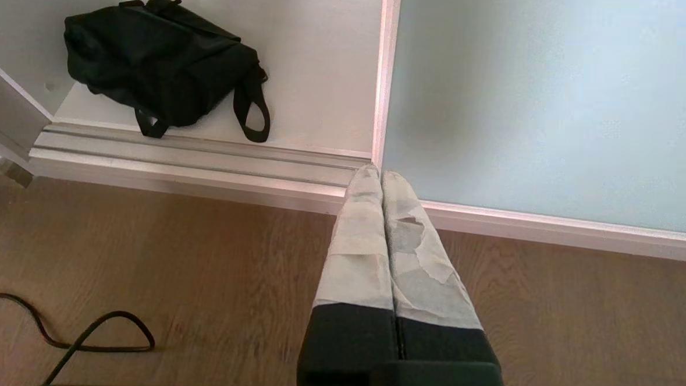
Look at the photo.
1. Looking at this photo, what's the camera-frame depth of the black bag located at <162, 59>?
The black bag located at <162, 59> sits about 77.0 cm away.
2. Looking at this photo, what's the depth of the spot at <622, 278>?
The spot at <622, 278> sits about 72.1 cm away.
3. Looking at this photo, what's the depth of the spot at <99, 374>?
The spot at <99, 374> sits about 64.3 cm away.
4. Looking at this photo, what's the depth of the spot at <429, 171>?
The spot at <429, 171> sits about 61.1 cm away.
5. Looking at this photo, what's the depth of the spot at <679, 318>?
The spot at <679, 318> sits about 68.7 cm away.
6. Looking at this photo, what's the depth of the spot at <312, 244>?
The spot at <312, 244> sits about 75.1 cm away.
